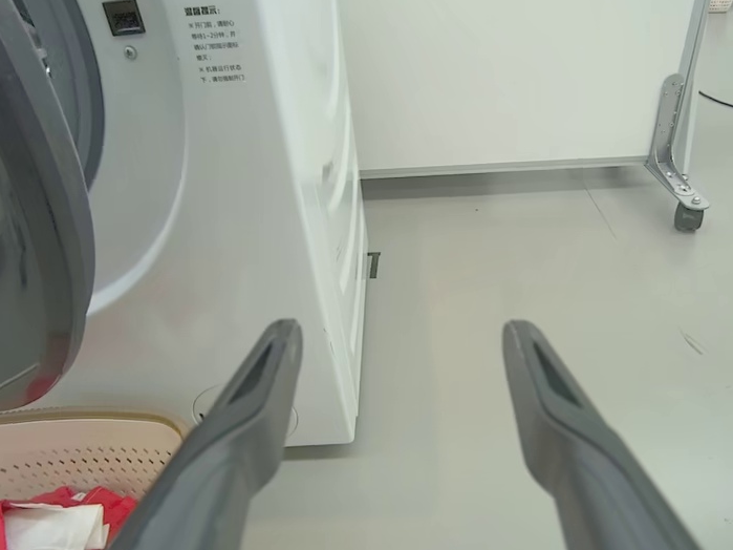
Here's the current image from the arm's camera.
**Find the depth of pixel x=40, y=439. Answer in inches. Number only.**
19.6

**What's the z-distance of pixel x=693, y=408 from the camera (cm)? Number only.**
58.7

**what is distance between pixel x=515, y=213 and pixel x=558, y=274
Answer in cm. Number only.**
20.1

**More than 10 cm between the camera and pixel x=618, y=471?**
No

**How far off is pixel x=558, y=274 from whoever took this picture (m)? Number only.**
0.824

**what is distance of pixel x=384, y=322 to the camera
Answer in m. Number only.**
0.765

